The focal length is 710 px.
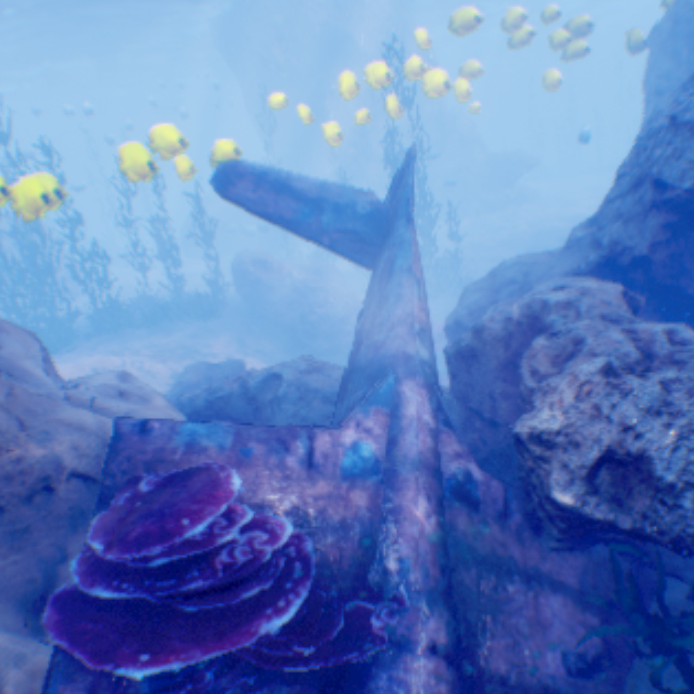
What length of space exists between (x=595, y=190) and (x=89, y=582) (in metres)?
41.7

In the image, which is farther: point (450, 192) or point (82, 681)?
point (450, 192)

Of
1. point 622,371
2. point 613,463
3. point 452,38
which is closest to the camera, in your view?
point 613,463

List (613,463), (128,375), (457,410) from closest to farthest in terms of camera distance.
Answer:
(613,463), (457,410), (128,375)

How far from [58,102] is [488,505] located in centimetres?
6823

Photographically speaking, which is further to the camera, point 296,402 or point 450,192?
point 450,192

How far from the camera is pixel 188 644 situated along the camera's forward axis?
423cm

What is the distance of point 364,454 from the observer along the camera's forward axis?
618 cm

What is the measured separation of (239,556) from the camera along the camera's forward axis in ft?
15.2

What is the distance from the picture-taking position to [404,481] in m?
6.05

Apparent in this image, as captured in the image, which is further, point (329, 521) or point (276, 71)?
point (276, 71)

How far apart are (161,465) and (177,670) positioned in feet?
5.20

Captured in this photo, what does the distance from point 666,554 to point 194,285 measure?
2848 cm

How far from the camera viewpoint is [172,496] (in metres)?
4.72

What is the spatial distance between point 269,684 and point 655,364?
154 inches

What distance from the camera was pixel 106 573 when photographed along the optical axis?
4545 millimetres

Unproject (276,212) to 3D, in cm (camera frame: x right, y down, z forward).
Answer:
(-92, -174, 977)

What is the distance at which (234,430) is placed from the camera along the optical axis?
596 centimetres

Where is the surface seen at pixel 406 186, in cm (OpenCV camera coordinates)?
(85, -217, 1008)

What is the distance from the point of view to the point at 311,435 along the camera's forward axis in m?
6.15

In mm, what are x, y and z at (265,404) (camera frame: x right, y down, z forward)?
(-1069, 815, 9422)

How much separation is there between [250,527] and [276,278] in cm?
1995

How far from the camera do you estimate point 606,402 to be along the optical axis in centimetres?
519
